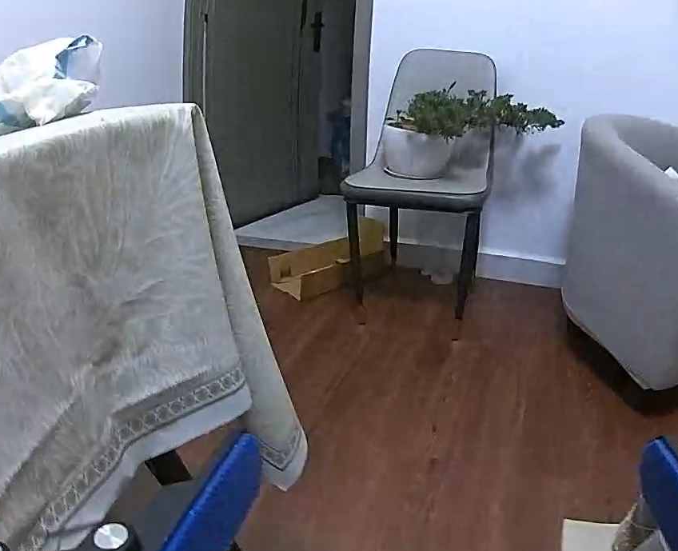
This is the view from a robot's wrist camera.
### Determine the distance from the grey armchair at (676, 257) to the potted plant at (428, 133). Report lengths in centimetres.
About 73.5 centimetres apart.

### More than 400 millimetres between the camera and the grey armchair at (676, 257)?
yes

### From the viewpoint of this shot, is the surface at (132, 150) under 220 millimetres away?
no

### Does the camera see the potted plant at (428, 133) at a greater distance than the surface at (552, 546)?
yes

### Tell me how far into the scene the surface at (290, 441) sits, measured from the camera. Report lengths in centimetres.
I'd say 54.2 centimetres.

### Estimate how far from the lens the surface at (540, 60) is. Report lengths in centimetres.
Approximately 143.8 centimetres.

